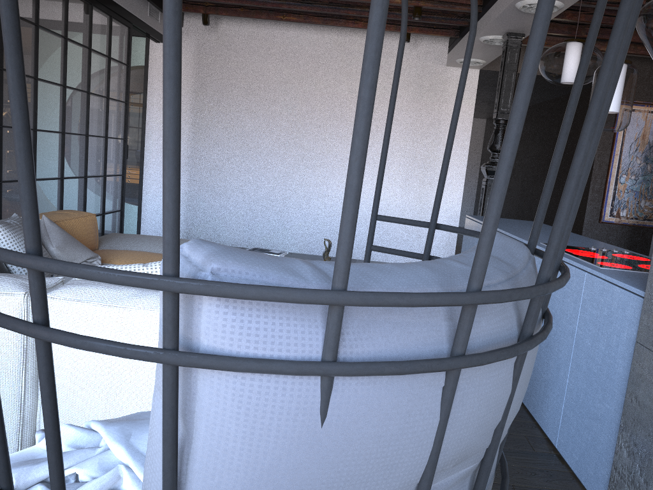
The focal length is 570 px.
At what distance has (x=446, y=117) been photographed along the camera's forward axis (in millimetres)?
6784

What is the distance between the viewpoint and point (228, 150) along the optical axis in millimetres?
6940

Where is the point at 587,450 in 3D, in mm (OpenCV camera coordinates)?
(1030, 794, 2230)

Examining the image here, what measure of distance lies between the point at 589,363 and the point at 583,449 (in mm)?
339

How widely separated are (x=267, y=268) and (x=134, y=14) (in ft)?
20.3

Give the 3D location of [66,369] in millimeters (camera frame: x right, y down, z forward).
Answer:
(-869, 403, 1886)

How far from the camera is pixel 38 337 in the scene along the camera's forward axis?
0.44 m

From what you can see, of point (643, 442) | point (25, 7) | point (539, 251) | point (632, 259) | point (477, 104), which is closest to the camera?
point (539, 251)

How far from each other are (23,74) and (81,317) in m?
1.63

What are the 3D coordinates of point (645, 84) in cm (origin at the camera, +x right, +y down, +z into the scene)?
(375, -193, 665)

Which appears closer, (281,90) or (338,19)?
(338,19)

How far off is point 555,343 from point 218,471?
2.51 meters

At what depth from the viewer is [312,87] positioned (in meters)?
6.79

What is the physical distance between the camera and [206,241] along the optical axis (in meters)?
0.46

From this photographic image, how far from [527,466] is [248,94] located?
5.55m

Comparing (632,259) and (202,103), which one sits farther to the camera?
(202,103)

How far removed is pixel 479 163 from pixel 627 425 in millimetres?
11214

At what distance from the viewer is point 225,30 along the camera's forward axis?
6.73 m

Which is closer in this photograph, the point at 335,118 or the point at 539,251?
the point at 539,251

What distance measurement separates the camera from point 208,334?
0.42 metres

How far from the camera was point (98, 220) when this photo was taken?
551 cm

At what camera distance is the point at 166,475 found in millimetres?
449

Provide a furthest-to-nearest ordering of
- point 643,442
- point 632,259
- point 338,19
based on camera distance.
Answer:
1. point 338,19
2. point 632,259
3. point 643,442
